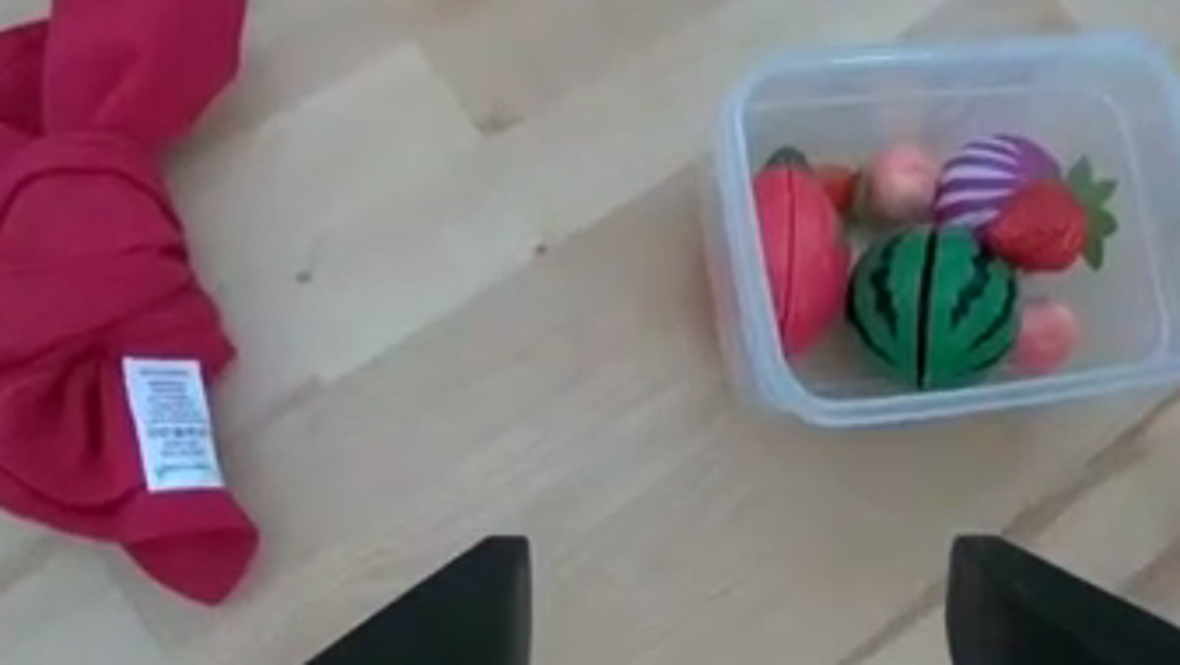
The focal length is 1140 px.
What's the distance to the larger red strawberry from the camera position? No need to be exact. I'd say 40 centimeters.
Set the gripper width for the larger red strawberry: how wide is it? No need to be exact. Best guess: 3 centimeters.
Need to know the nearer one: the red cloth or the purple ball at x=999, y=162. The red cloth is in front.
Tell me the distance from the viewpoint to the striped green ball at x=936, y=285. No need to be exact. Depth: 39 centimeters.
